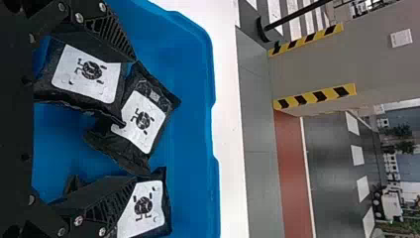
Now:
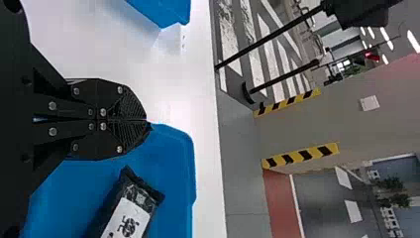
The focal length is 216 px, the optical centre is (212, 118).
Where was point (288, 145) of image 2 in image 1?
[303, 86]
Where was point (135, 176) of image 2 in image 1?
[147, 72]
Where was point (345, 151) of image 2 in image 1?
[363, 92]
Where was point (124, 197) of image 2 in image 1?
[136, 91]
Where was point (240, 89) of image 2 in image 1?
[254, 26]
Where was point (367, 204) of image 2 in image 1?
[371, 150]
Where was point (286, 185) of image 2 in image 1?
[296, 128]
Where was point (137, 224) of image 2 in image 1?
[152, 119]
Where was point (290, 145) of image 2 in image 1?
[305, 86]
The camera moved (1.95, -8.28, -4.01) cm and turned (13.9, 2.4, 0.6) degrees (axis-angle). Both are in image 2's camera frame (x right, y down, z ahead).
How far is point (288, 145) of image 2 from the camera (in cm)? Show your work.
Match in image 1: (303, 86)
Lens distortion: small
With the camera's turn undone = (303, 86) rotated by (-13.9, -2.4, -0.6) degrees = (292, 138)
Disparity in y = 138 − 145 = -7 px, too small to triangulate
Estimated depth ≈ 228.0 cm
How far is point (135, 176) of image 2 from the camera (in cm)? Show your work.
Match in image 1: (147, 72)
Lens distortion: small
With the camera's turn undone = (147, 72) rotated by (-13.9, -2.4, -0.6) degrees = (138, 126)
Disparity in y = 126 − 176 = -50 px
Pixels from centre = 126 − 118 = 8 px
Depth = (focal length × move down − pixels from centre × move ahead) ÷ disparity = (216 × (-8.28) − 8 × (-4.01)) ÷ (-50) = (-1788.48 − (-32.08)) ÷ (-50) = -1756.4 ÷ (-50) = 35.1 cm
